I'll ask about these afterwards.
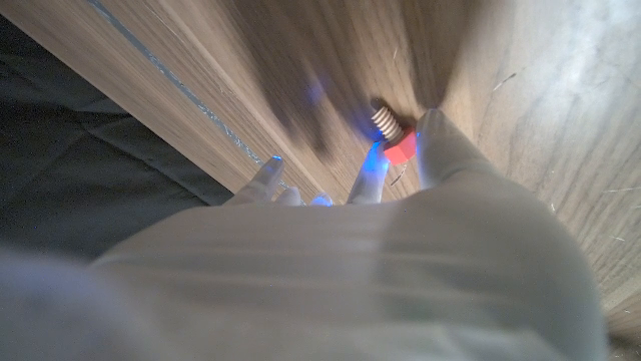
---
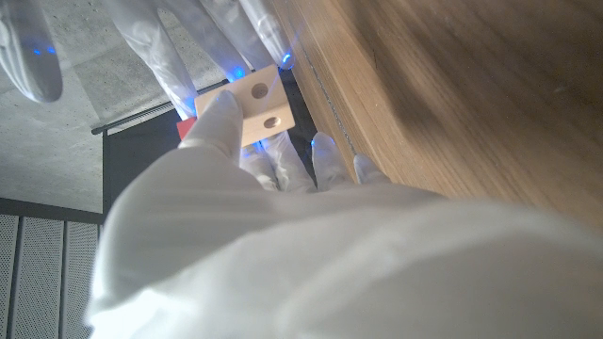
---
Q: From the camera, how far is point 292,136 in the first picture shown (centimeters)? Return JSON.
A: {"result_cm": 22.5}
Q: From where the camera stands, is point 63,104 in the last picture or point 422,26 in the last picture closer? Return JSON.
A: {"result": "point 422,26 in the last picture"}
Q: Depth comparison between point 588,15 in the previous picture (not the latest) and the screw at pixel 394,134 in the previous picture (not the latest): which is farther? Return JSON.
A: {"result": "screw at pixel 394,134 in the previous picture (not the latest)"}
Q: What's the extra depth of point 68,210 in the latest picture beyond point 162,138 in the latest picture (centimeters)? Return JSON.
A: {"result_cm": 46.7}
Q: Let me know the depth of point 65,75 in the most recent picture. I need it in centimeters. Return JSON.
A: {"result_cm": 69.2}
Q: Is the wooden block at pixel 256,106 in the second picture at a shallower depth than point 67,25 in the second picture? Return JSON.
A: {"result": true}
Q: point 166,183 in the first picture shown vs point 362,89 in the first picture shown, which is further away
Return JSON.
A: {"result": "point 166,183 in the first picture shown"}
